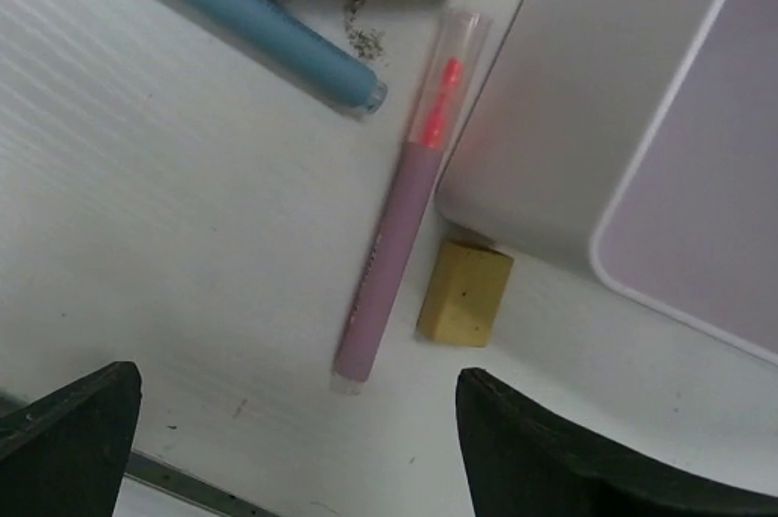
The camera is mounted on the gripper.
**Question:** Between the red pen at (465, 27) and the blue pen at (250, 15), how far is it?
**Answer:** 62 mm.

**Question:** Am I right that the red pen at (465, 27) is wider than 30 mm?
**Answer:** No.

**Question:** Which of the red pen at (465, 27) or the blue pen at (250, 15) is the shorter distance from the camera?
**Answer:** The blue pen.

